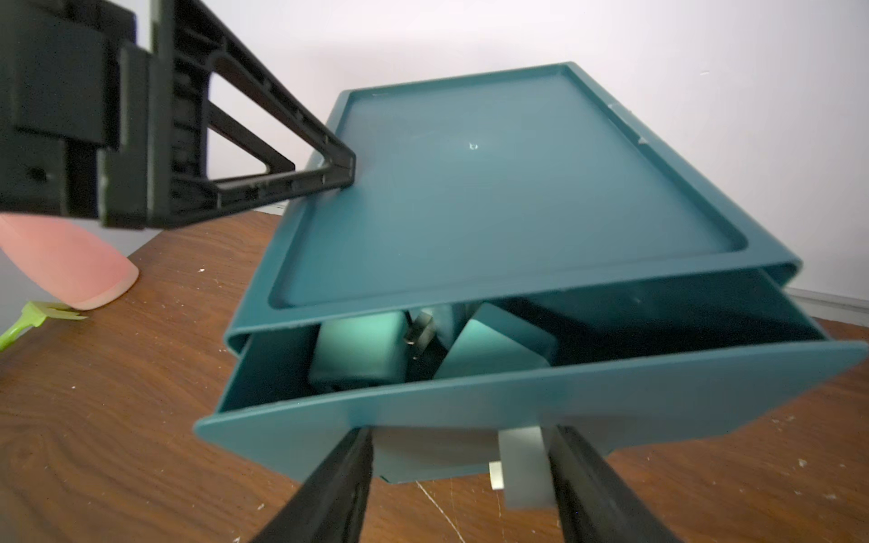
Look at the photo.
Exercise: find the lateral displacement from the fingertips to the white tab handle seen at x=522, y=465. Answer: 0.9 inches to the right
